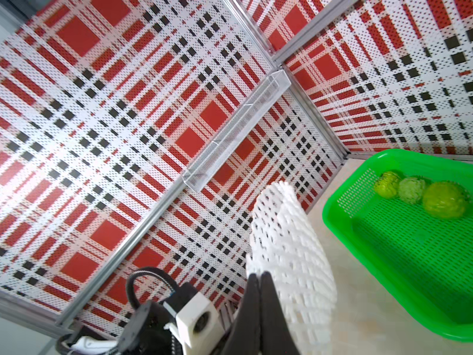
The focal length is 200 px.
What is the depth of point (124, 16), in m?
0.553
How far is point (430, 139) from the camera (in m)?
0.557
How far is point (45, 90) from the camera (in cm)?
51.5
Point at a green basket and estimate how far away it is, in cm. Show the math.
Location: (465, 289)
Edge pixels: (415, 319), (451, 160)
Size in pixels = sqrt((451 - 415)^2 + (319 - 160)^2) = 163 px
Physical size: about 29.5 cm
Distance from the camera = focal length * physical size / size in pixels = 200 * 29.5 / 163 = 36.2 cm
